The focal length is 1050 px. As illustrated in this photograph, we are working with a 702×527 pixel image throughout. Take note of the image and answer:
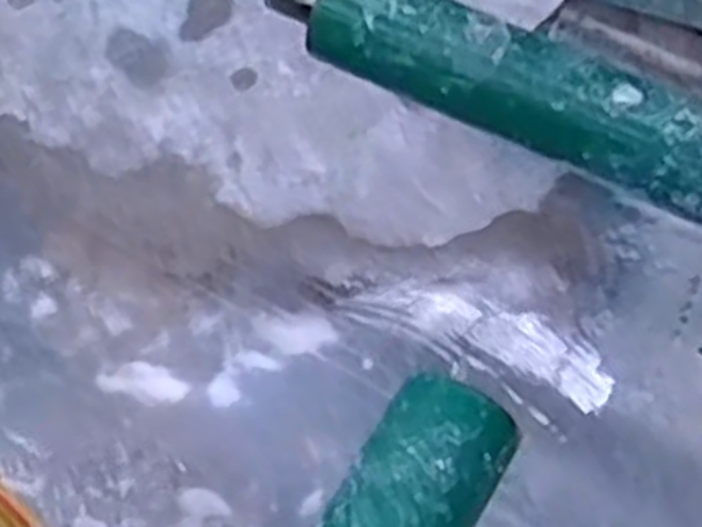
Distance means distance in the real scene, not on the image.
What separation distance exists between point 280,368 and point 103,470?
25.8cm

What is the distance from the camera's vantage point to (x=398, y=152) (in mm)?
1519

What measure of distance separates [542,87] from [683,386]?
715 mm

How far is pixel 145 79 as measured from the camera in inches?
62.26

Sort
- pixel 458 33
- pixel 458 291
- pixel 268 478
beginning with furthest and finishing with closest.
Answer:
pixel 458 291 > pixel 268 478 > pixel 458 33

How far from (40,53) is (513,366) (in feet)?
2.772

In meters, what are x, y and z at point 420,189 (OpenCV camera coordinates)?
(0.098, -0.105, 1.504)

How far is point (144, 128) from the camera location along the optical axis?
153.4cm

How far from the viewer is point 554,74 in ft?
2.681

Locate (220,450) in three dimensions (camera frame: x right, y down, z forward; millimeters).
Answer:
(-164, 236, 1312)

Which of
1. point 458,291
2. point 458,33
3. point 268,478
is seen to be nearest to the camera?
point 458,33

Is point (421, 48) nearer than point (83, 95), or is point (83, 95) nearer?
point (421, 48)

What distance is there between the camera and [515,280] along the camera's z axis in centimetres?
146.3

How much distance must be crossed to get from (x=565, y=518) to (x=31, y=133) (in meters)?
0.907

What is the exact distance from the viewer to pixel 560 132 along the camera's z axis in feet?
2.658

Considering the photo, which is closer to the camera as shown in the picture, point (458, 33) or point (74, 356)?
point (458, 33)

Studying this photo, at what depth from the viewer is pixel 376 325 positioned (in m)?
1.417

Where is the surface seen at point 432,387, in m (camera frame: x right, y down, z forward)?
(0.051, 0.079, 0.666)

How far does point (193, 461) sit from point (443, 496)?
2.397 feet

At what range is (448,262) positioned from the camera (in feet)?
4.821

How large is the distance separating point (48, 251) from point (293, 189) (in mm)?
355

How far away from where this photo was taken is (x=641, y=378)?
1.405 metres

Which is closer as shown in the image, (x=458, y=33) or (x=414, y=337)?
(x=458, y=33)
